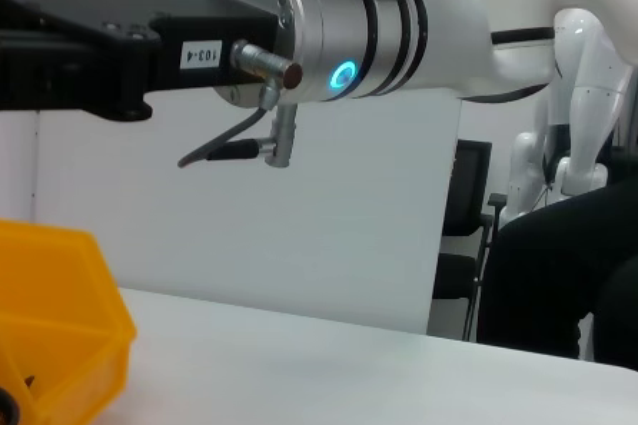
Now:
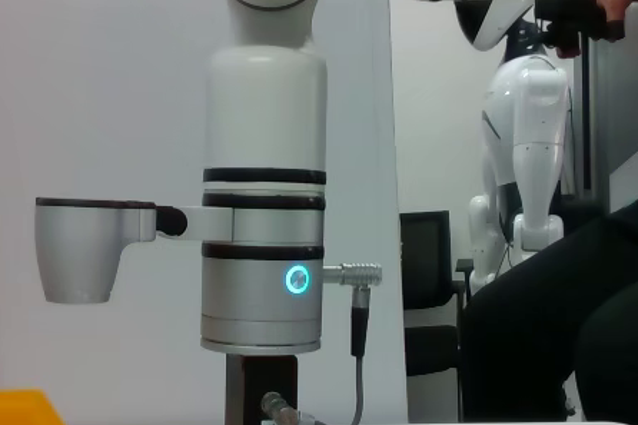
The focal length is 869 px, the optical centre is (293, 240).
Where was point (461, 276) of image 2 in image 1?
[491, 210]
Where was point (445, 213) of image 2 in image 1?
[488, 145]
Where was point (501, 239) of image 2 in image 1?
[540, 180]
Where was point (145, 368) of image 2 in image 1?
[181, 237]
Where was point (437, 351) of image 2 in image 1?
[453, 279]
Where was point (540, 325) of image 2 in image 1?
[567, 267]
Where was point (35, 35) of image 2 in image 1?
out of view
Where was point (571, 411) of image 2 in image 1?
[579, 355]
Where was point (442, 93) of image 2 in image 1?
hidden
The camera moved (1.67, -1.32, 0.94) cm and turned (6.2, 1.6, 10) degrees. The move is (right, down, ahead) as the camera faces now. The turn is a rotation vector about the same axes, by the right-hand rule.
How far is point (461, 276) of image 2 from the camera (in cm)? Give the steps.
In image 1: (491, 210)
Lens distortion: small
With the camera's turn undone = (491, 210) rotated by (-6.2, -1.6, -10) degrees = (466, 272)
Parallax in x = 466 - 461 = 5 px, too small to triangulate
Estimated depth: about 261.0 cm
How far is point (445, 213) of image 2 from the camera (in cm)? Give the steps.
In image 1: (488, 145)
Lens distortion: small
With the camera's turn undone = (488, 145) rotated by (-6.2, -1.6, -10) degrees = (450, 209)
Parallax in x = 450 - 445 = 5 px, too small to triangulate
Estimated depth: about 260.0 cm
